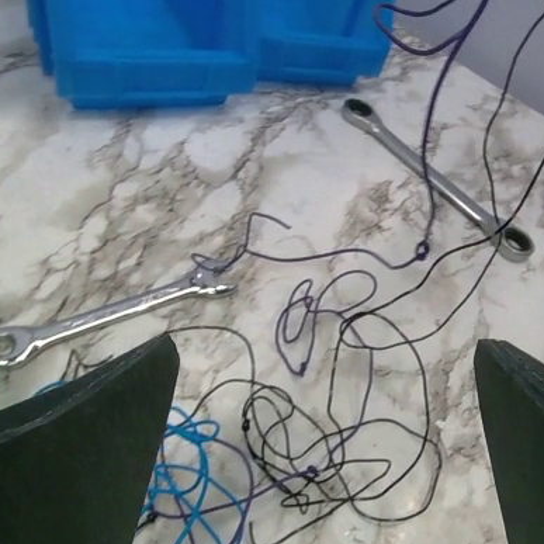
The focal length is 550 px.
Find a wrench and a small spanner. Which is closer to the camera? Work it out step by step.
Wrench: pixel (515, 245), depth ≈ 50.4 cm
Small spanner: pixel (28, 342), depth ≈ 29.6 cm
Depths: 29.6 < 50.4
Closer: small spanner
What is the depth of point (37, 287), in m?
0.322
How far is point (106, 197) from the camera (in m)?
0.380
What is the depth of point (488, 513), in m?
0.330
